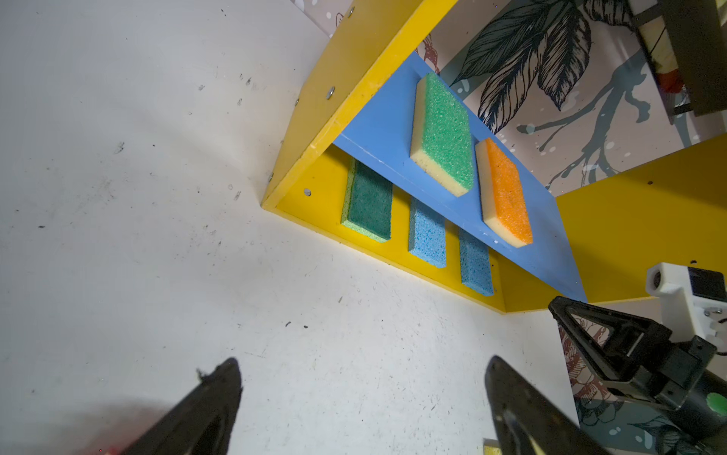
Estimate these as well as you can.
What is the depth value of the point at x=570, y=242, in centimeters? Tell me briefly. That's 46.9 cm.
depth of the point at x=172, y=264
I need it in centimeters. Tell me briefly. About 21.7 cm from the camera.
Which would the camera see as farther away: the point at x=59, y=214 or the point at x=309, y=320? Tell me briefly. Farther: the point at x=309, y=320
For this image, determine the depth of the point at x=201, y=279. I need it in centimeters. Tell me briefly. Maybe 22.7 cm.
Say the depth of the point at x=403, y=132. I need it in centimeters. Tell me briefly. 24.1 cm from the camera.
